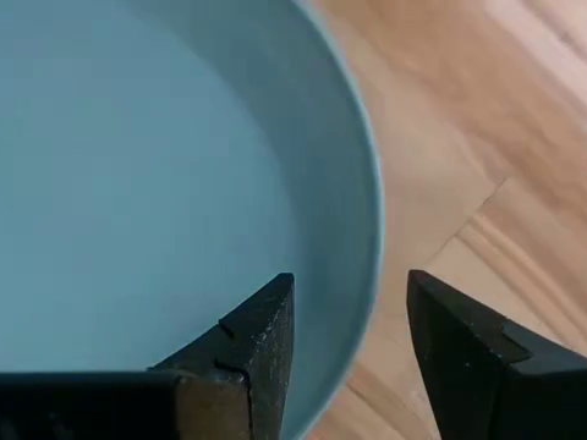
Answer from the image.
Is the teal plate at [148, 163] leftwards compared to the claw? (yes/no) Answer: yes
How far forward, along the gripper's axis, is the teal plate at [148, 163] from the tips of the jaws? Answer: 30 millimeters
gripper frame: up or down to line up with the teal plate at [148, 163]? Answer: up
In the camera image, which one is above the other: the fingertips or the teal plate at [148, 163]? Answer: the teal plate at [148, 163]
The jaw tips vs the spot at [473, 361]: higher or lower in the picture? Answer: higher
